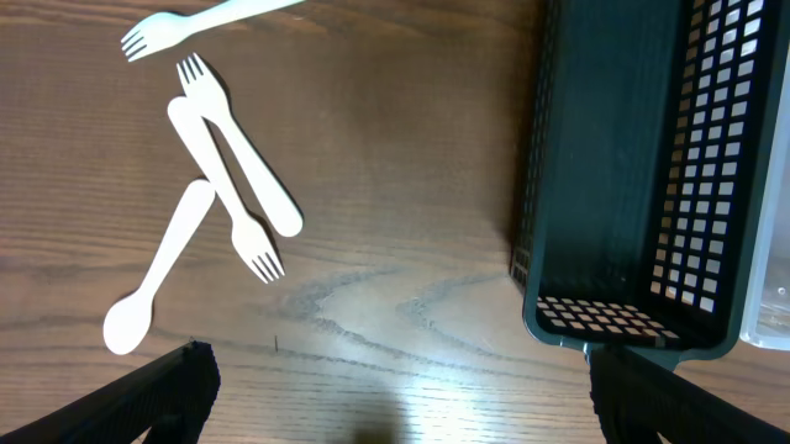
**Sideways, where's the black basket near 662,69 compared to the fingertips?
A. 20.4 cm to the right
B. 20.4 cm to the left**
A.

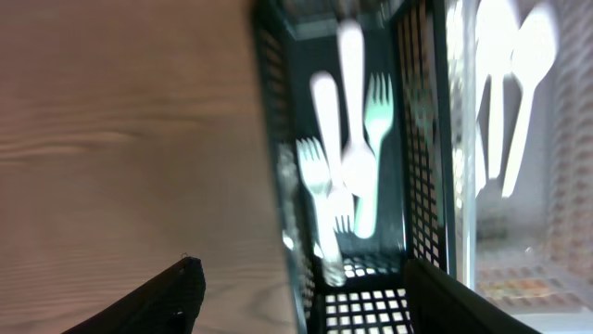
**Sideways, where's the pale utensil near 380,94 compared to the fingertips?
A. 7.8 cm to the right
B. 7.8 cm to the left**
A.

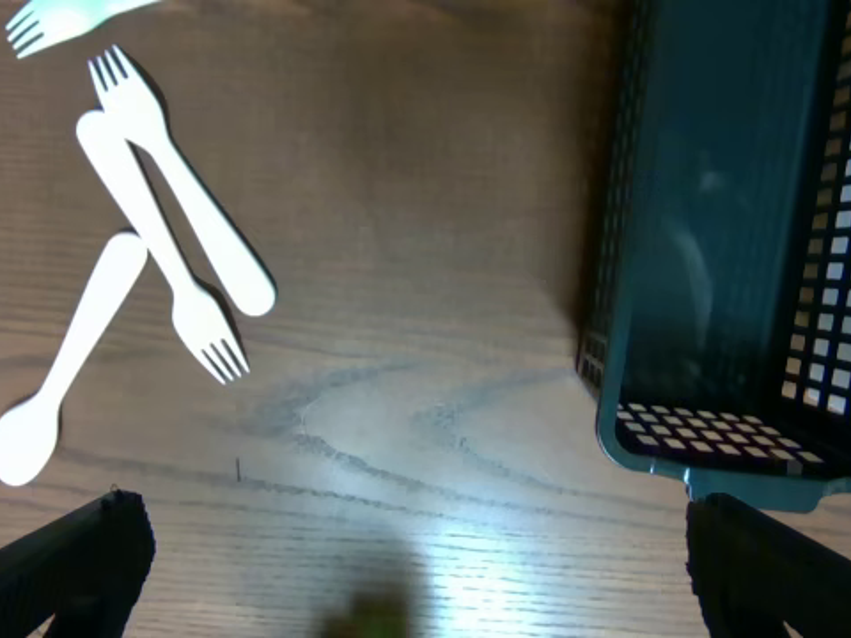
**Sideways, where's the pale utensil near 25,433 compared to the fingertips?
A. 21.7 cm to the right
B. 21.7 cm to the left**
B.

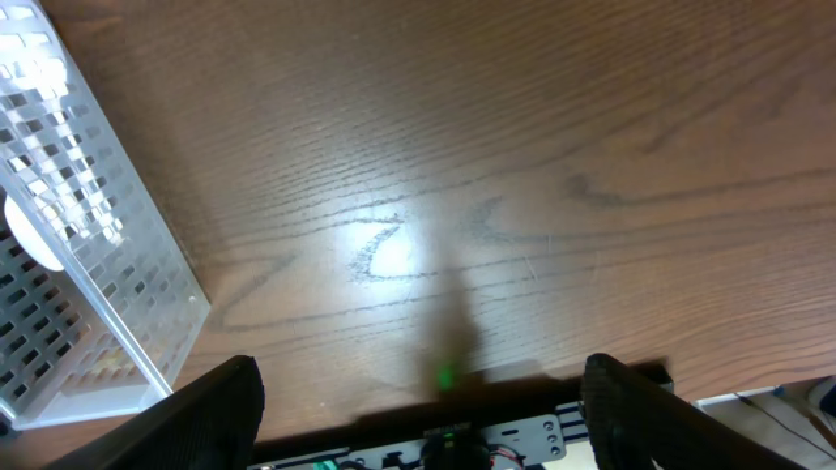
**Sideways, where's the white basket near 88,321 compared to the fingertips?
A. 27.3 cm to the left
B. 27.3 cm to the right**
A.

